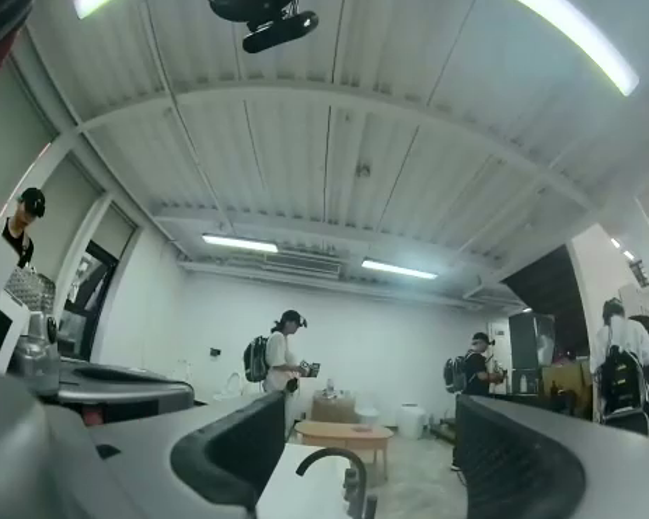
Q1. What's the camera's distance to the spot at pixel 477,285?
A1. 3.04 metres.

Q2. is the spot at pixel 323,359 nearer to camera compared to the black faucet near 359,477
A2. No.

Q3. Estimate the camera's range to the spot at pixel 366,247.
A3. 3.00 metres.

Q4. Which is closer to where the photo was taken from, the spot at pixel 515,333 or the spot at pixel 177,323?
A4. The spot at pixel 515,333.

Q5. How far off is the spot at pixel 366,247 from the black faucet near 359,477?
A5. 2.77 metres.

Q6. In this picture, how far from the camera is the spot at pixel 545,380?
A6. 1.23 metres.

